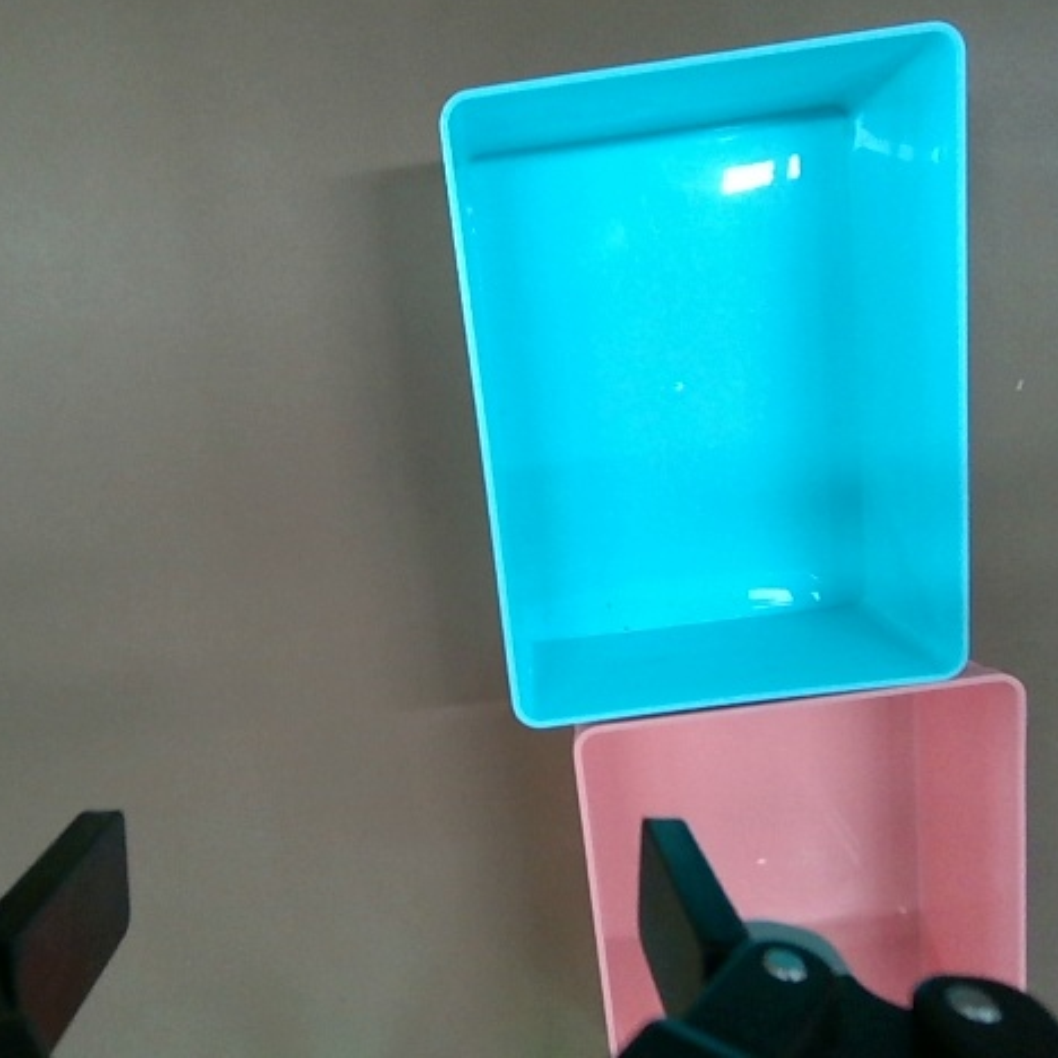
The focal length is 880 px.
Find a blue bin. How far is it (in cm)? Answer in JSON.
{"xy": [710, 245], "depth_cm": 51.2}
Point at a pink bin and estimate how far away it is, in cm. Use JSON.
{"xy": [857, 819], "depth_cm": 58.6}
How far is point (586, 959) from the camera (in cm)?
61.6
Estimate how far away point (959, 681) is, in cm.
45.9
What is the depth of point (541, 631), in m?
0.56
